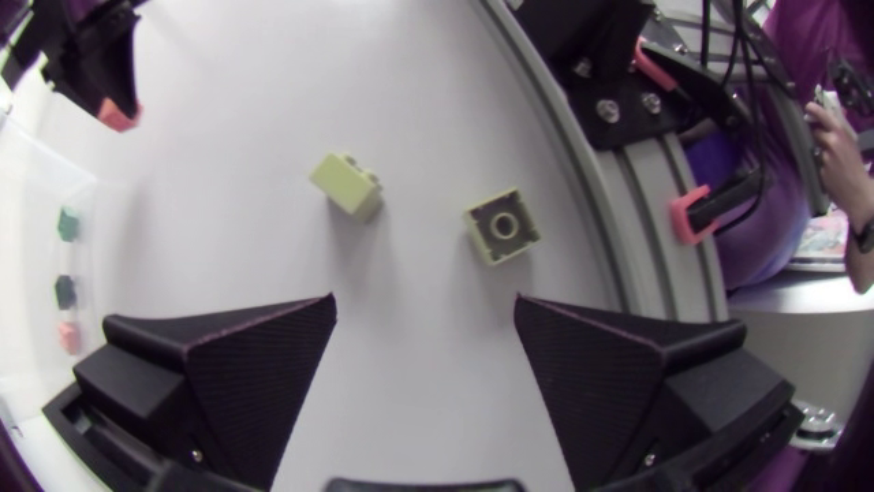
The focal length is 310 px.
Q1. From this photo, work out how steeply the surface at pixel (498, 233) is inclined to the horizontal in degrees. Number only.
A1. 6

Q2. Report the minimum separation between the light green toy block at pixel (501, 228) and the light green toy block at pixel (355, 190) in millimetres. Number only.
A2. 44

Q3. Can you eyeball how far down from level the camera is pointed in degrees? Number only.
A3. 84

